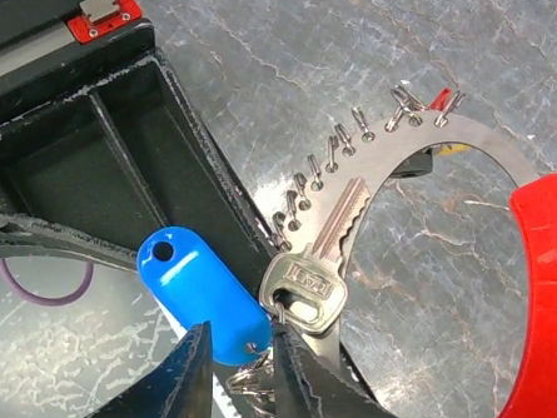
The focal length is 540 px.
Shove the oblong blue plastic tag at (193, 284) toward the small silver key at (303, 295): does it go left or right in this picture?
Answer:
right
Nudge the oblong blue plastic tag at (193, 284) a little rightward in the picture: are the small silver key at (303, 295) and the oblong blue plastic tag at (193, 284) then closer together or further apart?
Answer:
closer together
